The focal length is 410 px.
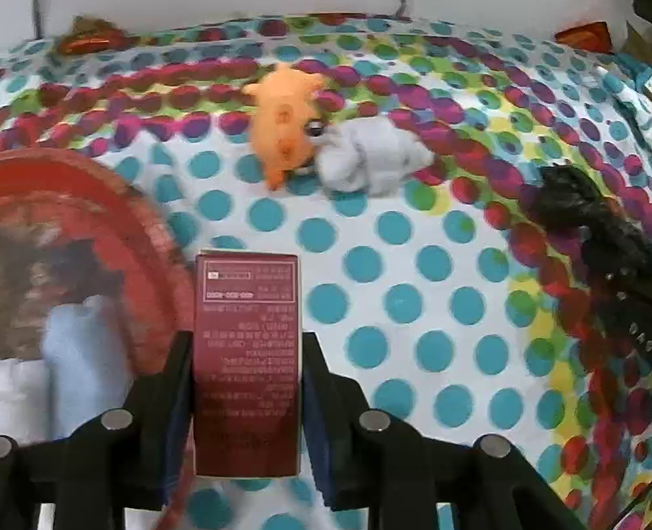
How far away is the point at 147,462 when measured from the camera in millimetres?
64

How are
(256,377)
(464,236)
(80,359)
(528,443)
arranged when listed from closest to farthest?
(256,377), (80,359), (528,443), (464,236)

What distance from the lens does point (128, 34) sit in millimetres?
336

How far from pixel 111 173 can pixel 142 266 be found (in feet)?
0.20

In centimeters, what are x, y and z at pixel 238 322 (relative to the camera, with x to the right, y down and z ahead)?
(-2.3, 1.5, 10.4)

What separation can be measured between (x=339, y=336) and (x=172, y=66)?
0.897ft

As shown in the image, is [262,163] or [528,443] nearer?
[528,443]

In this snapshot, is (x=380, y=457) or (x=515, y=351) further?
(x=515, y=351)

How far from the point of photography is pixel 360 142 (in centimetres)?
23.1

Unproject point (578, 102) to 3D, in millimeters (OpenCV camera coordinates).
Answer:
(269, -154, 333)

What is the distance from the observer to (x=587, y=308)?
24.6cm

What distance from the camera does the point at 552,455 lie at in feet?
0.67

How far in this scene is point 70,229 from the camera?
0.24 metres

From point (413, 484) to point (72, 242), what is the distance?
0.26 metres

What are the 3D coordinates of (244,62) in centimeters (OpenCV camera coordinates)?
(-6.6, -17.8, 31.8)

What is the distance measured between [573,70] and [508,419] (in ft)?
1.22

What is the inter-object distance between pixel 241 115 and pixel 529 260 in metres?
0.24

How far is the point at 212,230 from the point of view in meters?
0.25

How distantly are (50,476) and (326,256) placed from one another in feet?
0.67

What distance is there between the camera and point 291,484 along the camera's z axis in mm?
193

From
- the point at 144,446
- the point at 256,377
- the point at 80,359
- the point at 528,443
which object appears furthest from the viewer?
the point at 528,443

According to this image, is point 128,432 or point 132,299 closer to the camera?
point 128,432

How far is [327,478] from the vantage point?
71 millimetres
